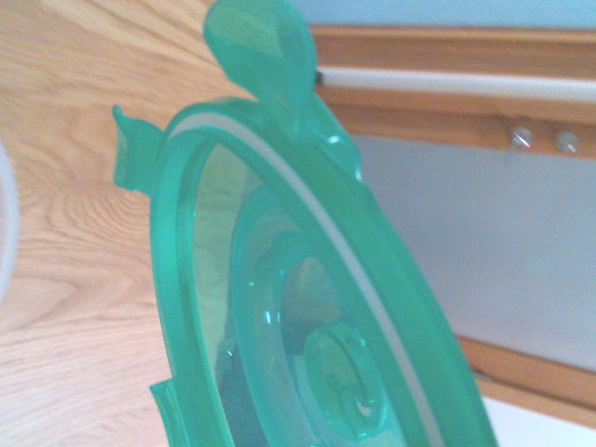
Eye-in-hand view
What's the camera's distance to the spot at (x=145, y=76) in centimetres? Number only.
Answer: 46.6
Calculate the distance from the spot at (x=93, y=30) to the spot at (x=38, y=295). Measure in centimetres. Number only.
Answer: 19.4
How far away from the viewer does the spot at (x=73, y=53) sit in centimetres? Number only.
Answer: 40.4
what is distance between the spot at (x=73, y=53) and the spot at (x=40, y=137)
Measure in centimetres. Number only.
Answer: 6.3
